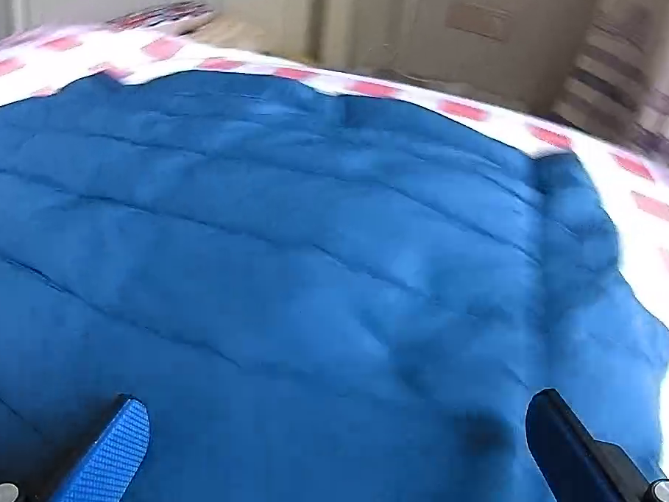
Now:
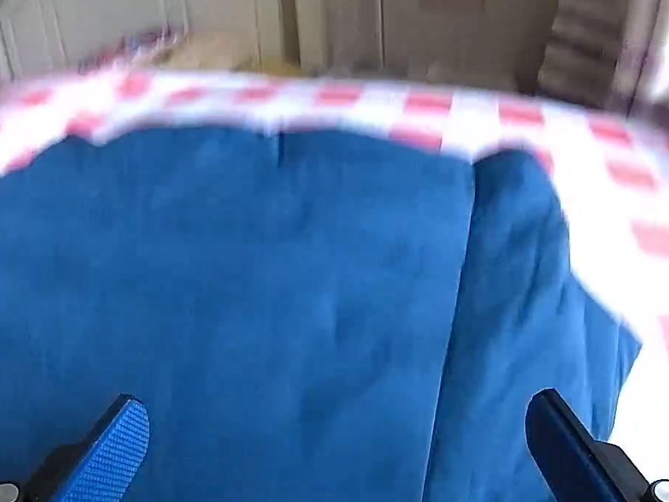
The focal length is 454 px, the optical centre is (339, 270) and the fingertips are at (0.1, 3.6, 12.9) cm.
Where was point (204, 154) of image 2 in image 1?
[264, 104]
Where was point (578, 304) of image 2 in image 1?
[634, 304]
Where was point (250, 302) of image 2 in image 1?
[314, 263]
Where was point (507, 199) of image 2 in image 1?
[566, 196]
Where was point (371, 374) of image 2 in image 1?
[449, 344]
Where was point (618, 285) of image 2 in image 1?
[651, 299]
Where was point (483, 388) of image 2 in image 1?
[567, 362]
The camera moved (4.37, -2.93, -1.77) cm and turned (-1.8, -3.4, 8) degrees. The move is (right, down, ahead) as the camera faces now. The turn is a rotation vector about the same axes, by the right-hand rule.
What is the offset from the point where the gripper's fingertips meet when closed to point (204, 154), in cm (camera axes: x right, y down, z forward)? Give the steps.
In image 1: (264, 104)
Lens distortion: small
With the camera's turn undone = (264, 104) rotated by (1.8, 3.4, -8) degrees = (267, 100)
Parallax in x = 267 - 204 = 63 px
Pixels from centre = 267 - 339 = -72 px
Depth = (focal length × move right - pixels from centre × move ahead) / parallax = (454 × 4.37 - (-72) × (-1.77)) / 63 = (1983.98 - 127.44) / 63 = 1856.54 / 63 = 29.5 cm
Right of the camera ≈ -9.2 cm
Down from the camera ≈ -7.9 cm
Offset = (right, down, depth) - fingertips = (-9.2, -7.9, 29.5) - (0.1, 3.6, 12.9) = (-9.3, -11.5, 16.6) cm
Between the fingers? no
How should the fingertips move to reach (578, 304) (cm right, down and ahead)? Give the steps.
In image 1: (634, 304)
Lens distortion: too large to triangulate
Depth by eye ≈ 20.6 cm
Right of the camera ≈ 12.1 cm
Down from the camera ≈ 1.7 cm
Offset = (right, down, depth) - fingertips = (12.1, 1.7, 20.6) - (0.1, 3.6, 12.9) = (12.0, -1.9, 7.7) cm
Between the fingers? no
